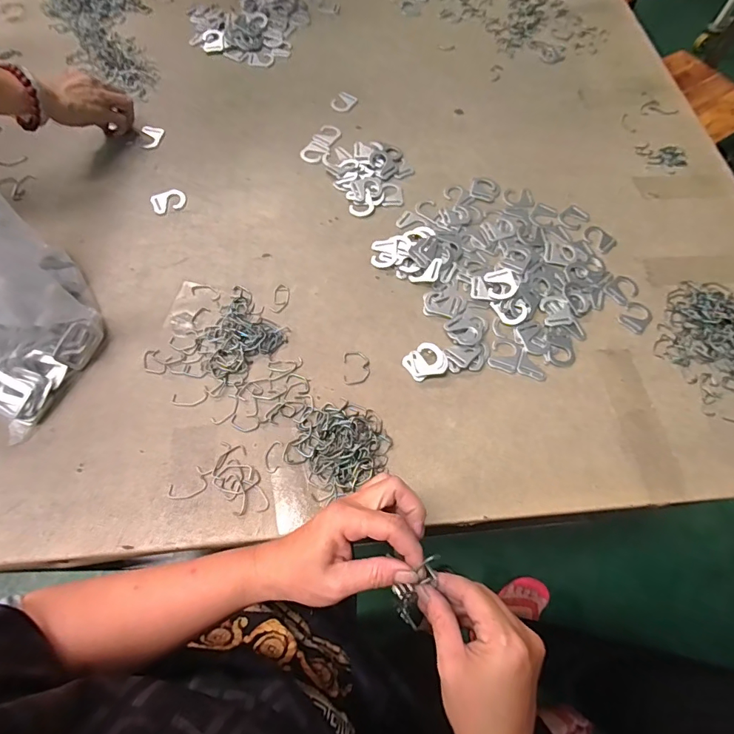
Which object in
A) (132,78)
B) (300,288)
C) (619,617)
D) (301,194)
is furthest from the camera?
(619,617)

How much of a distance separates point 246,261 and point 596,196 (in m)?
0.53

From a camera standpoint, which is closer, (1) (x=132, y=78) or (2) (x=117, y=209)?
(2) (x=117, y=209)

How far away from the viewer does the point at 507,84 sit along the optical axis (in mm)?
754

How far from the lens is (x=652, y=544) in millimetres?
1177

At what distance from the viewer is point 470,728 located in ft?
0.86

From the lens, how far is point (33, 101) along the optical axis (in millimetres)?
518

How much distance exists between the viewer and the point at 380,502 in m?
0.33

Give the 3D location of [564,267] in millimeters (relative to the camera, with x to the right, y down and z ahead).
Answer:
(267, -134, 578)

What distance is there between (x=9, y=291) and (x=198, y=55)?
56.3cm

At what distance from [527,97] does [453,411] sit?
60.2 cm

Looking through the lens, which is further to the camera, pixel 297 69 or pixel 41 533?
pixel 297 69

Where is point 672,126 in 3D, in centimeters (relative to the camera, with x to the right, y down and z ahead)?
(51.9, -40.7, 72.5)

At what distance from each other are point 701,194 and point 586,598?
1.00m

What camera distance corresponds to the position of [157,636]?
305 mm

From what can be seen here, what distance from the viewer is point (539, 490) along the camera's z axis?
453 millimetres

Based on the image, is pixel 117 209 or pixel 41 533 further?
pixel 117 209

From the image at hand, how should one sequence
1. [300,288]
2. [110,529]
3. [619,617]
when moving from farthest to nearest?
[619,617], [300,288], [110,529]

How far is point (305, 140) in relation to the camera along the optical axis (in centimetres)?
67.8

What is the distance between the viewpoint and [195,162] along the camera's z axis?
0.64 m

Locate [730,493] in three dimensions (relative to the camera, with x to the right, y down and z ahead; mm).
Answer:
(389, 136, 457)

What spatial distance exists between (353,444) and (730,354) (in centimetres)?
48.1

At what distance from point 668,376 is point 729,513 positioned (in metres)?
1.03
